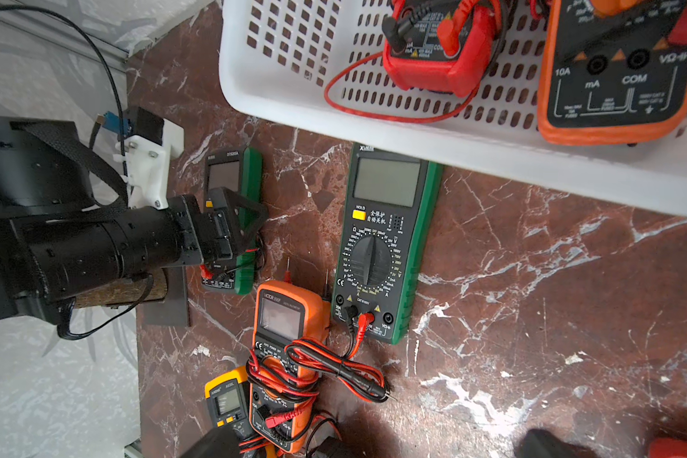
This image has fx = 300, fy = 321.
the orange multimeter at pixel (624, 57) vertical displacement from end effector boresight, wrist camera	0.111 m up
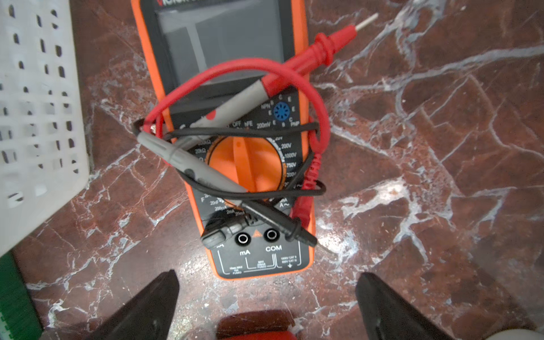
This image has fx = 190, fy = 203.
the orange-and-black multimeter vertical displacement from end effector boresight, wrist camera	0.101 m up
